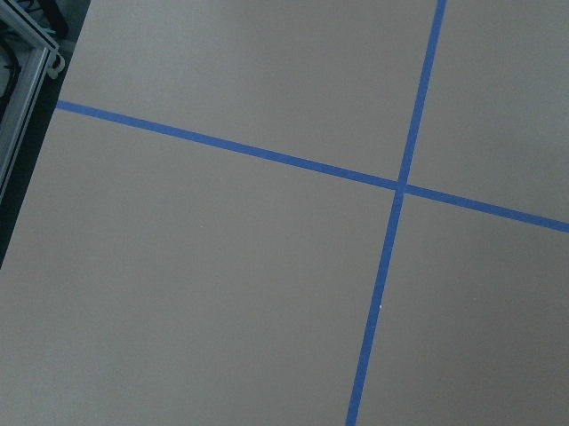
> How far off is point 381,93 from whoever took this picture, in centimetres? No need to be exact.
That's 46 cm.
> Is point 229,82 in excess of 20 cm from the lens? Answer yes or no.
yes
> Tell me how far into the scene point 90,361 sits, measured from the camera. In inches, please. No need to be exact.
Looks like 17 in.
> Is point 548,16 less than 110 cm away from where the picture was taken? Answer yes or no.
yes
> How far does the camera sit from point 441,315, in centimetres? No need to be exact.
It's roughly 42 cm from the lens.
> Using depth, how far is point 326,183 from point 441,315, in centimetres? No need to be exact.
I get 18 cm.
